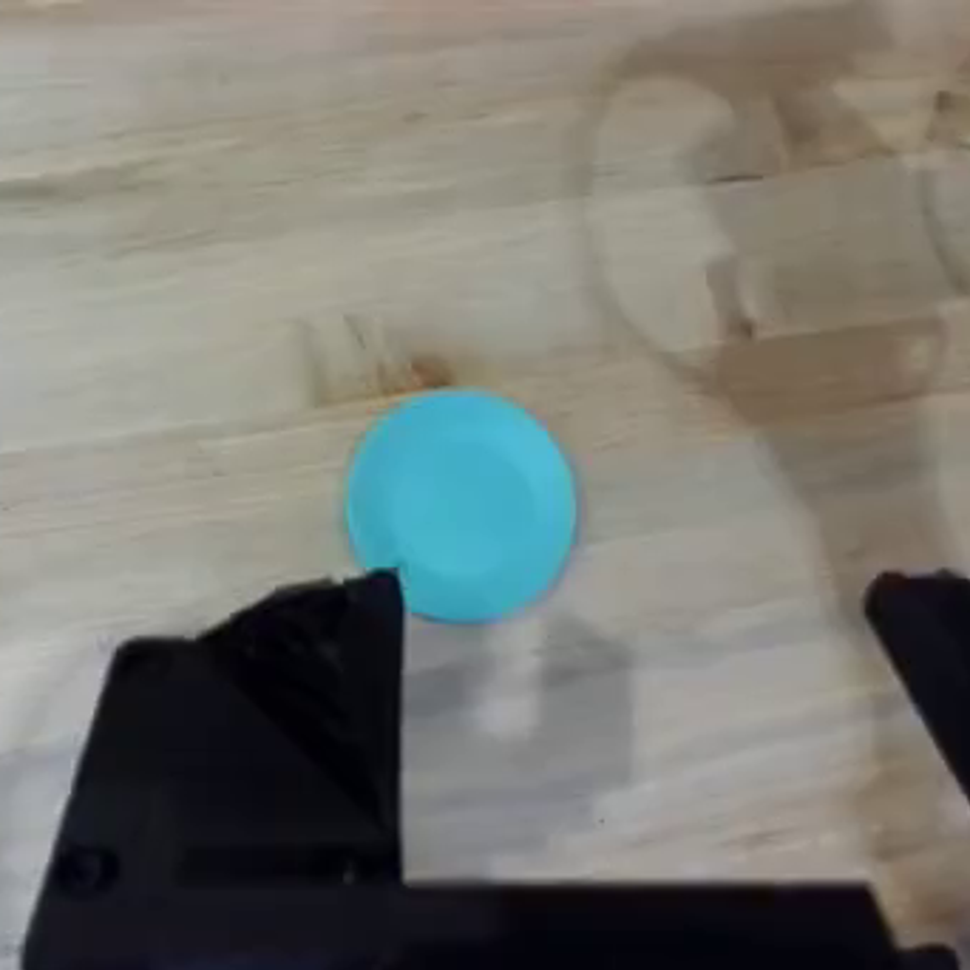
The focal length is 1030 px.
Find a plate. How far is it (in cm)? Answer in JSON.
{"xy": [458, 472], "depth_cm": 51.4}
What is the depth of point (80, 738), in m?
0.480
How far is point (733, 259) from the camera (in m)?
0.553
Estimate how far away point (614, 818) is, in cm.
50.5
